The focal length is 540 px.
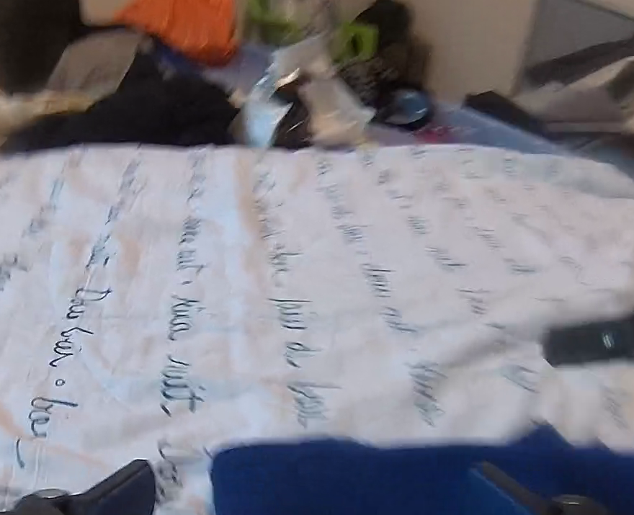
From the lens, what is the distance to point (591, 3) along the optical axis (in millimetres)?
1901

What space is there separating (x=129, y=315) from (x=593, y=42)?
7.371ft

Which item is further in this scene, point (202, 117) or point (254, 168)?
point (202, 117)

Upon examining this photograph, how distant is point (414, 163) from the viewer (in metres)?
0.642

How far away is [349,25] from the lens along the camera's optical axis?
96.29 inches

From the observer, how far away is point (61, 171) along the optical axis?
498 mm

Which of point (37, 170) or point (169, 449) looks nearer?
point (169, 449)

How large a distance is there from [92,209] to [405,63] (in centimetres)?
234.8

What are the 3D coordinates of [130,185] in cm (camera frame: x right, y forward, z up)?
(-17.2, 47.8, 7.1)

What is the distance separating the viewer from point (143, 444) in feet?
0.740

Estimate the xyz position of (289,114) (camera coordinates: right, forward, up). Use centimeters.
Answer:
(-3.7, 72.1, 19.8)

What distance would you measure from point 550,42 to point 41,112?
2184mm

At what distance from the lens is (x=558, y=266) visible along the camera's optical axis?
0.459 m

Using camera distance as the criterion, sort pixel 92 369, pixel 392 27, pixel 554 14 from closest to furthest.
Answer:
pixel 92 369, pixel 554 14, pixel 392 27

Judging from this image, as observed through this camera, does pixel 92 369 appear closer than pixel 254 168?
Yes

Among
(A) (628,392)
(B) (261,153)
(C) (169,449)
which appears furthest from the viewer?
(B) (261,153)

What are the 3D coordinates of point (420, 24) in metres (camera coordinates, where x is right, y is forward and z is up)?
(0.539, 2.645, 1.259)

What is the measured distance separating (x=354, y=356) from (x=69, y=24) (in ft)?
2.584

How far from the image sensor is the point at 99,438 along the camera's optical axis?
0.733 feet

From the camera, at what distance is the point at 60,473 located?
0.201m

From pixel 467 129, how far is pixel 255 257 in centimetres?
62.8

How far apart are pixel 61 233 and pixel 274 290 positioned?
17.9cm

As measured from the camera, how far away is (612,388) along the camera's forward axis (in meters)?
0.309
